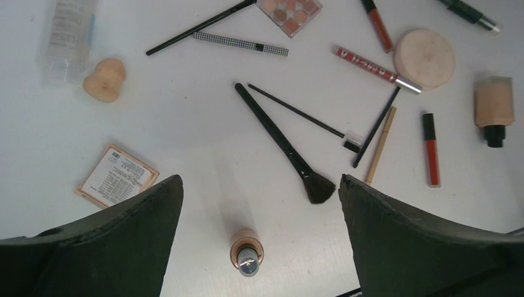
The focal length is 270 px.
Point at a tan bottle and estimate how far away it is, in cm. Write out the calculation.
Pixel: (494, 89)
Endpoints: (493, 76), (495, 147)
Size in pixels = √((495 - 493)² + (147 - 76)²) = 71 px
Physical size ≈ 9.9 cm
Depth = focal length × physical size / size in pixels = 270 × 9.9 / 71 = 37.6 cm
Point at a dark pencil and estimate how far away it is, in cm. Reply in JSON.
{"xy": [175, 38], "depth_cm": 35.2}
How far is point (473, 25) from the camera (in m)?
0.409
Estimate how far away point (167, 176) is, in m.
0.333
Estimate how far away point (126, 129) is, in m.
0.335
